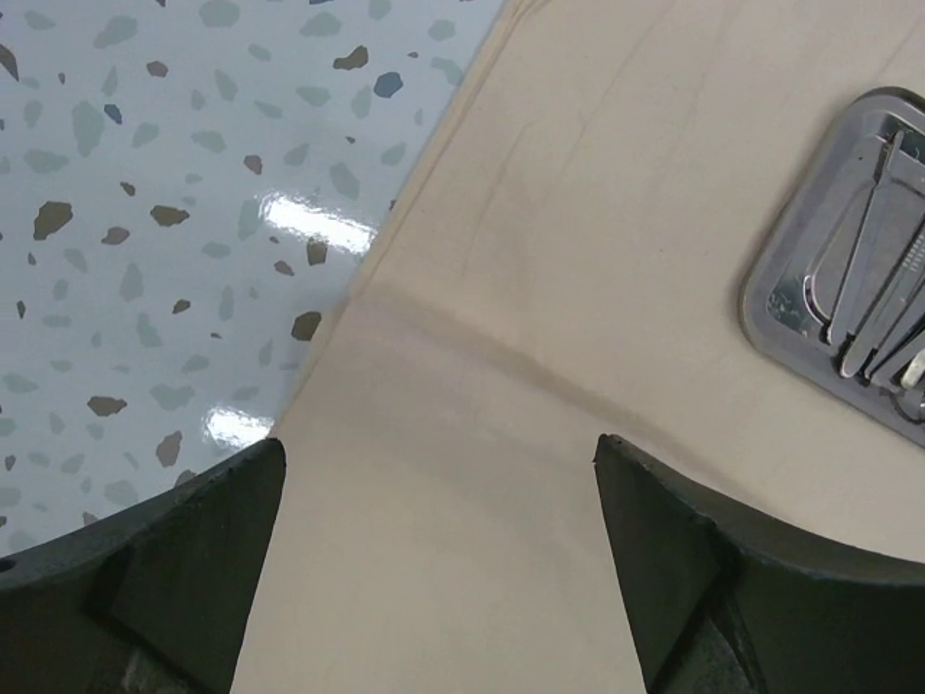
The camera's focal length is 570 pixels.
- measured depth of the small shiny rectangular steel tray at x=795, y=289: 0.32 m
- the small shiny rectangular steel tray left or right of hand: right
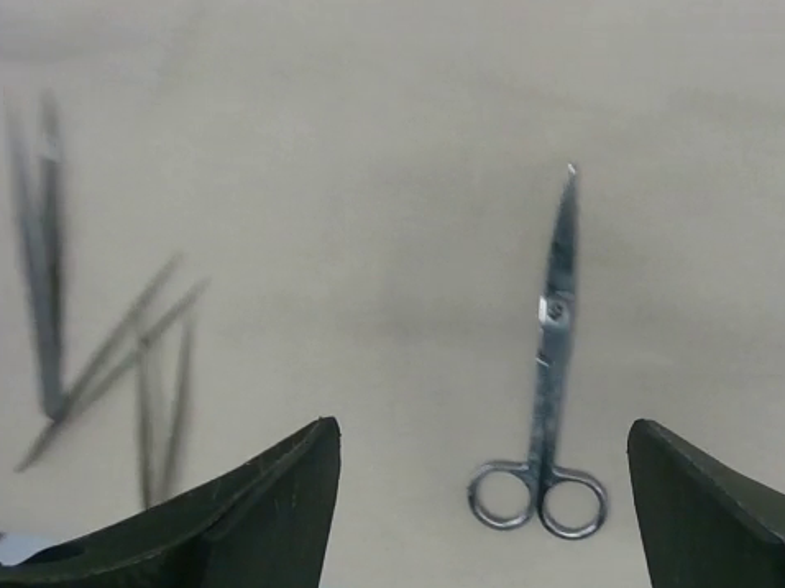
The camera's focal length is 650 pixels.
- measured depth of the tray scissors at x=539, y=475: 0.24 m
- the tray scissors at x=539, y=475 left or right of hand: right
